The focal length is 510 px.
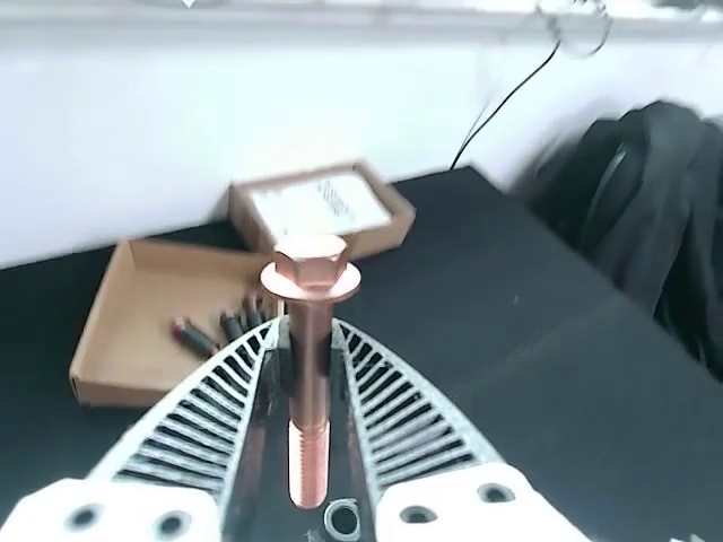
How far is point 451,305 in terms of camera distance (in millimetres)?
644

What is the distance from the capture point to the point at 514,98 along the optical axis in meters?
0.83

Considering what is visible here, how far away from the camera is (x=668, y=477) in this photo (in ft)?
1.80

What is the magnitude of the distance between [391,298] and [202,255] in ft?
0.74

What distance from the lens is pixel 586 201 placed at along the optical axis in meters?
0.98

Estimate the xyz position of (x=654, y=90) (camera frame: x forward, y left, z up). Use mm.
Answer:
(1104, -650, 373)

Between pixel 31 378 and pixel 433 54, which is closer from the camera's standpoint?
pixel 31 378

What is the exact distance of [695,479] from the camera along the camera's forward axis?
0.55m

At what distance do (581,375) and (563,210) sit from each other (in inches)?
19.49

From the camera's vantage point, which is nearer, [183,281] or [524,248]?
[183,281]

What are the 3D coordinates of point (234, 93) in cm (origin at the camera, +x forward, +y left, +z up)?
(53.9, 12.3, 18.0)

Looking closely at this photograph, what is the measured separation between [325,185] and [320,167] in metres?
0.04

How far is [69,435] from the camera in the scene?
39.9 centimetres

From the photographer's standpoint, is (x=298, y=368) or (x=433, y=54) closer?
(x=298, y=368)

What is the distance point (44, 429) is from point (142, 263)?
18.6 cm

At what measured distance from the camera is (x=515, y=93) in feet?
2.72

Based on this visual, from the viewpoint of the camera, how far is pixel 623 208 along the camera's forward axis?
91.1 centimetres

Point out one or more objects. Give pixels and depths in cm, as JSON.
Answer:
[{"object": "copper-coloured bolt", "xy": [307, 395], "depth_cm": 13.5}]
